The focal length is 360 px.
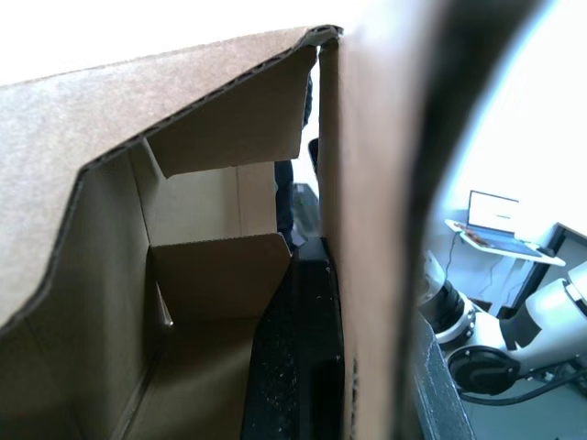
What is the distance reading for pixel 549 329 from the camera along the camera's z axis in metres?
0.332

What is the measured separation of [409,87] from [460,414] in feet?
0.166

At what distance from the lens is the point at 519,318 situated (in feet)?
1.155

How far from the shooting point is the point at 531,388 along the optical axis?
1.142 feet

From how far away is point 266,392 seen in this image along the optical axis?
0.057 m

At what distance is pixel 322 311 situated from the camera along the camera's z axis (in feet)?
0.215

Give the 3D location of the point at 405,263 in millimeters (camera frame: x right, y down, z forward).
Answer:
(15, 6, 49)

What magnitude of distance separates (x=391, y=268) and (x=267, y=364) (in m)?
0.027

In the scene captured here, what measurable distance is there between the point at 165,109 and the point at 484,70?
44 millimetres

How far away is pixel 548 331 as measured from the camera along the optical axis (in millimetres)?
332

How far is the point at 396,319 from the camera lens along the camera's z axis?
0.168 feet

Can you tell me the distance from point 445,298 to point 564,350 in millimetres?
117

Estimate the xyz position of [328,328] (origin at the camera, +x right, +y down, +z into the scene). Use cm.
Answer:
(0.6, 1.9, 6.3)

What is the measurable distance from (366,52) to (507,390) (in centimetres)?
40.1

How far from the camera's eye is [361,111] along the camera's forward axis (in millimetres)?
64

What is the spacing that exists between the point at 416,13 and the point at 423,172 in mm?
23

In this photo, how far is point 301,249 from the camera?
0.087 m

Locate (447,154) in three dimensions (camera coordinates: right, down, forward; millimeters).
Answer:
(20, -9, 48)
